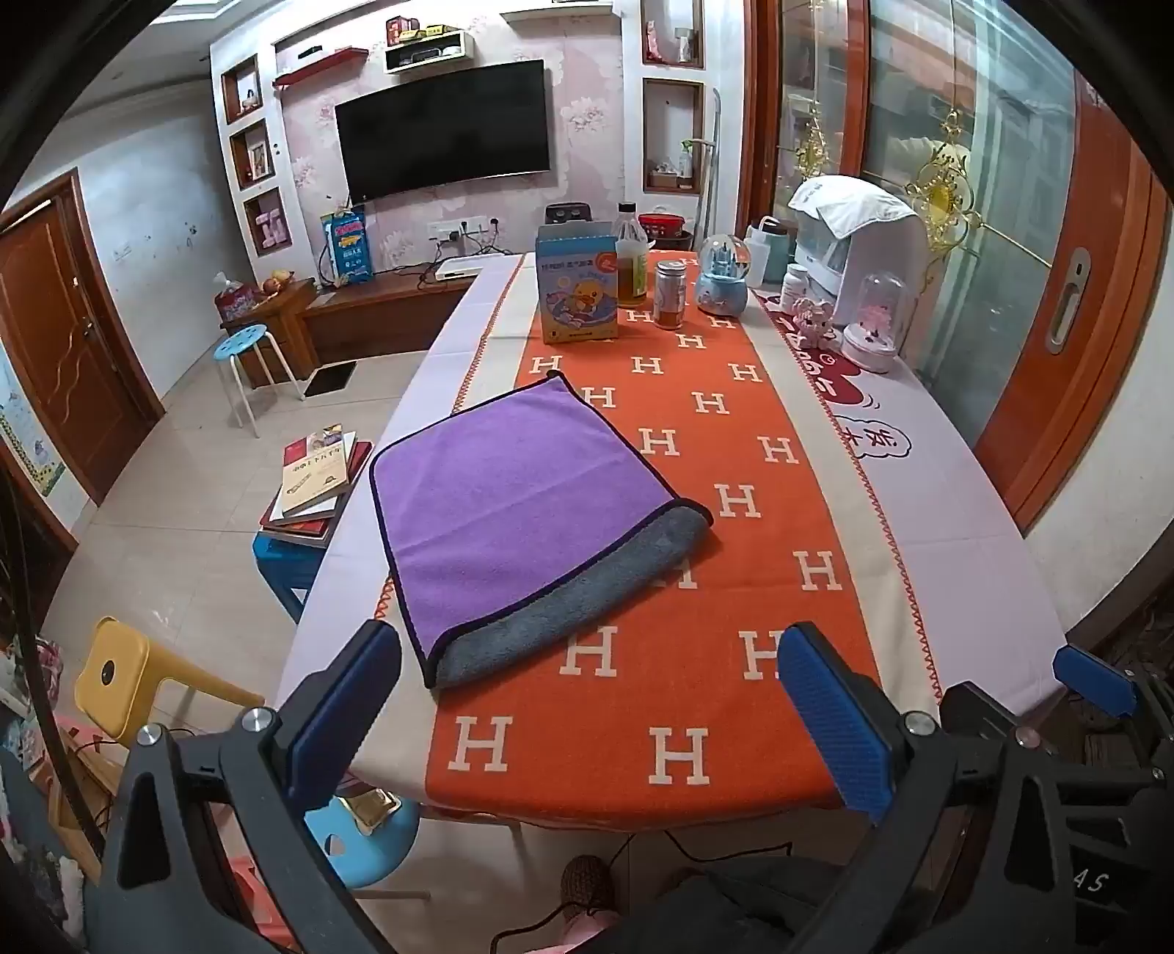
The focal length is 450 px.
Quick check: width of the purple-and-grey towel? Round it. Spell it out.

one foot

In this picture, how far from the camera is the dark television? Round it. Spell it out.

five feet

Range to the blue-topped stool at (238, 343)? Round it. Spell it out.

five feet

